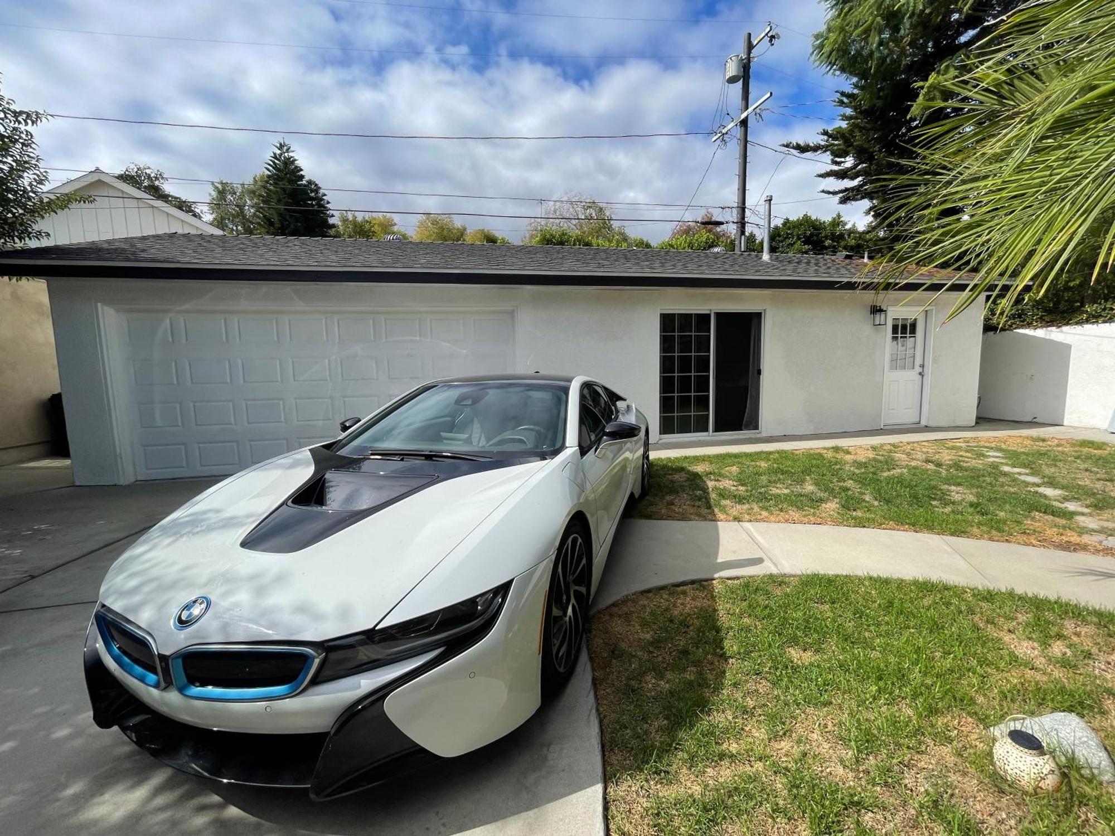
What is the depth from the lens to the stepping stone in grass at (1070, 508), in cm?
482.8
